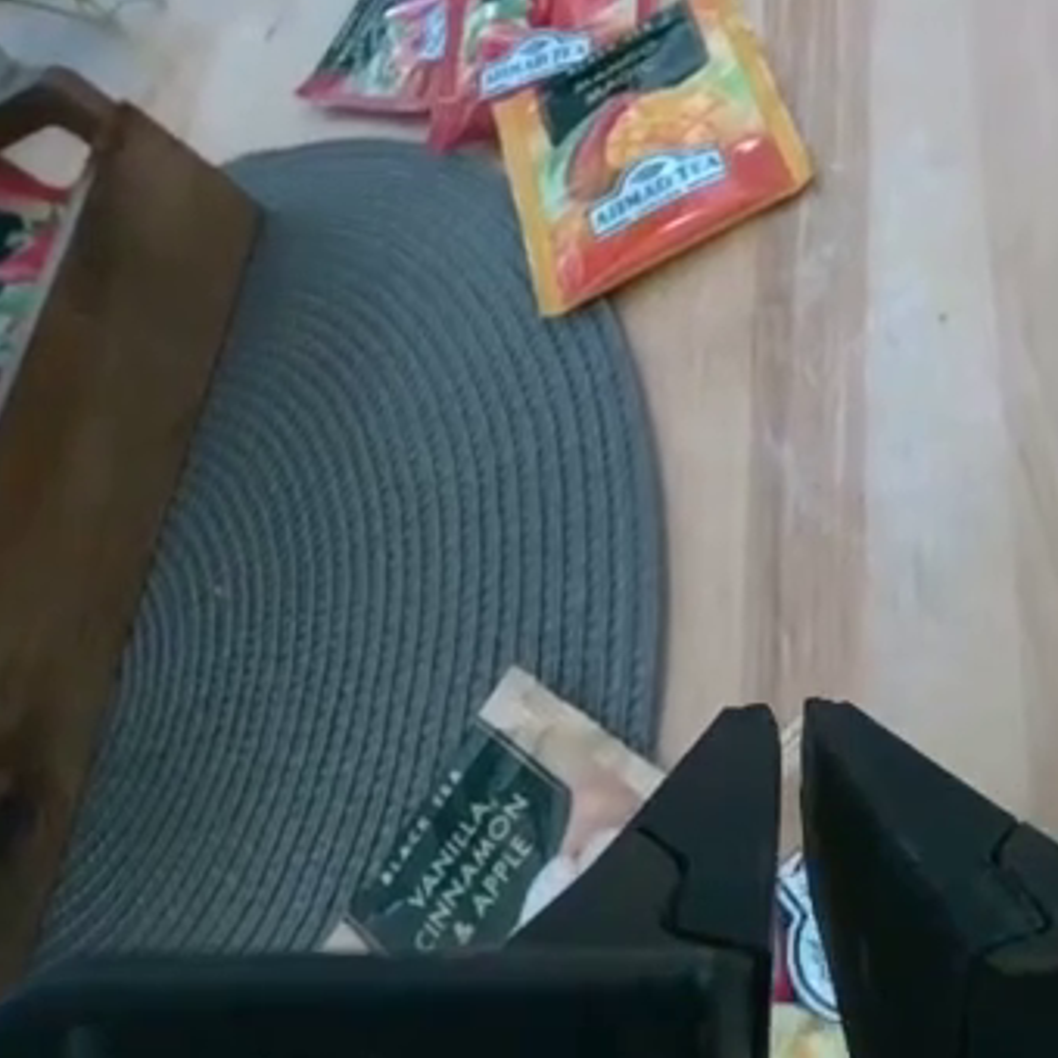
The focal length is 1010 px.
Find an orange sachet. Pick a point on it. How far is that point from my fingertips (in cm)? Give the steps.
Where the fingertips would meet: pixel (778, 728), depth ~ 11.0 cm
Orange sachet: pixel (651, 138), depth ~ 22.6 cm
Ahead = object depth - fingertip depth = 22.6 - 11.0 = 11.6 cm
Right of the fingertips ~ -1.7 cm
Down from the fingertips ~ -11.2 cm
Distance = sqrt(ahead**2 + right**2 + down**2) = sqrt(11.6**2 + (-1.7)**2 + (-11.2)**2) = 16.2 cm
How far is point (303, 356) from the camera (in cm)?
27.0
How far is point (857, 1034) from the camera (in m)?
0.085
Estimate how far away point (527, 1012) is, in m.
0.036
